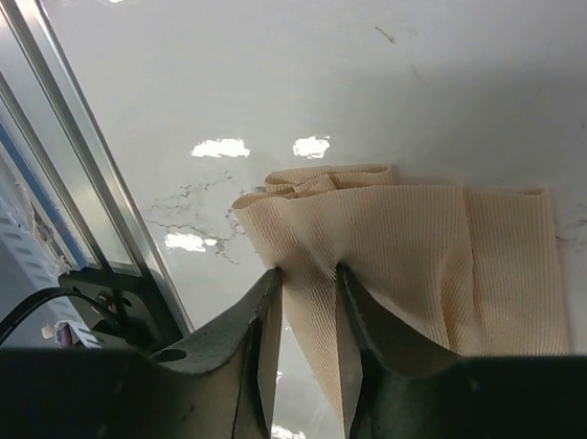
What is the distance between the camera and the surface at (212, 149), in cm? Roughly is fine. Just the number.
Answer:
15
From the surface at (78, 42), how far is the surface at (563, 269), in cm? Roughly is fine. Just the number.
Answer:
17
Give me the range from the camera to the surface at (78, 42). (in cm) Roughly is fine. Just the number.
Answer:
14
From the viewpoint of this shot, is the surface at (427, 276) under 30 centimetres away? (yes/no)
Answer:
Yes
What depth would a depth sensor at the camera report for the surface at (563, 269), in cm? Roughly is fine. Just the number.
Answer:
11
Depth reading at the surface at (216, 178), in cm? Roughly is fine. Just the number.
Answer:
15
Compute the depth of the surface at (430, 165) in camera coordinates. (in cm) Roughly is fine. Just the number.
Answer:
11
